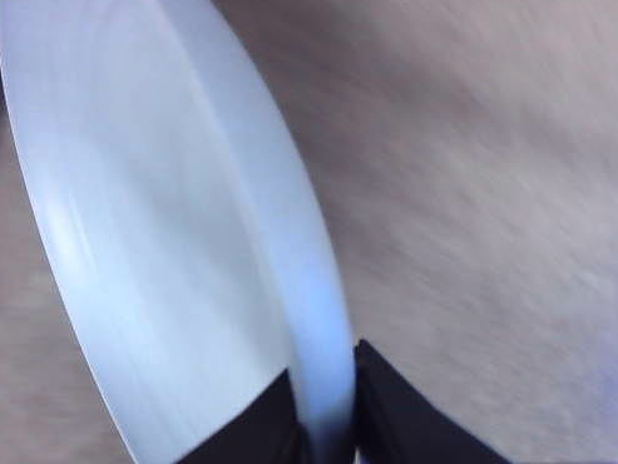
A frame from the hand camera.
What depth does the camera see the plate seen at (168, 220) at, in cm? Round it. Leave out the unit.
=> 18
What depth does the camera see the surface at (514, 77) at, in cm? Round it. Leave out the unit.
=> 21
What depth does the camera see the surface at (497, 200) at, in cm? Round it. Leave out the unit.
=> 22
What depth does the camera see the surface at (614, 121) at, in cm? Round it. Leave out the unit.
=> 20
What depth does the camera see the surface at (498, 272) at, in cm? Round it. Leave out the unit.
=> 22
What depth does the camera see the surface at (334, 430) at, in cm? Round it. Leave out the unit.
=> 10
